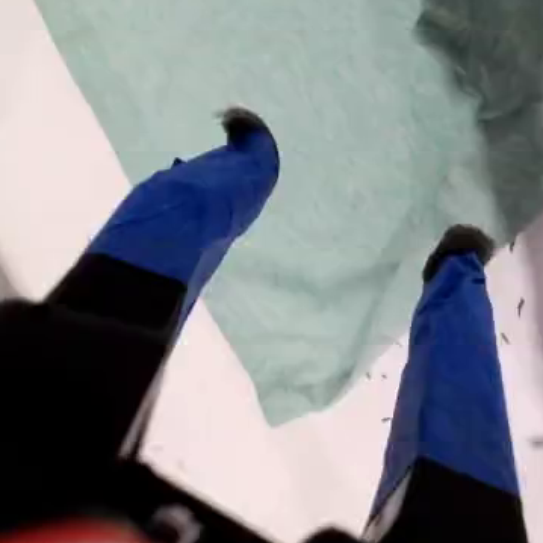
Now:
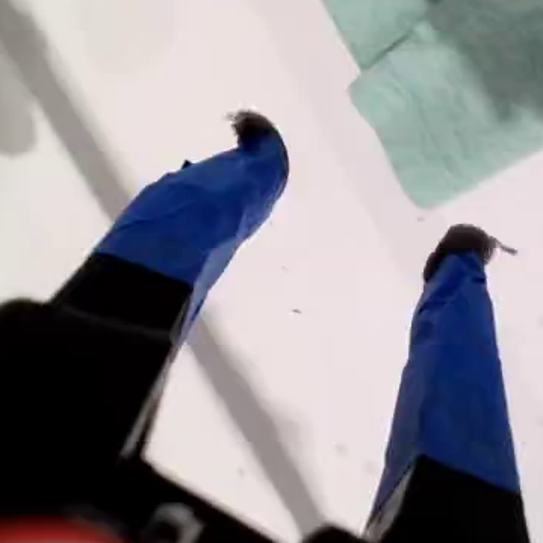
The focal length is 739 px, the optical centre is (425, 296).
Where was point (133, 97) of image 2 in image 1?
out of view
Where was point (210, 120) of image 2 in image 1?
[39, 157]
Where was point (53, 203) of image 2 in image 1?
out of view
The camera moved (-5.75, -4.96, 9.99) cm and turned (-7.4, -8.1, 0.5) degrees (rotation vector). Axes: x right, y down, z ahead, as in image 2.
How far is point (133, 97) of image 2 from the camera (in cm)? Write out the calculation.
Match in image 1: out of view, so can't triangulate
Estimated depth ≈ 30.1 cm
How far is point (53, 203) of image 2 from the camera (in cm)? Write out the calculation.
Match in image 1: out of view, so can't triangulate
Estimated depth ≈ 36.6 cm
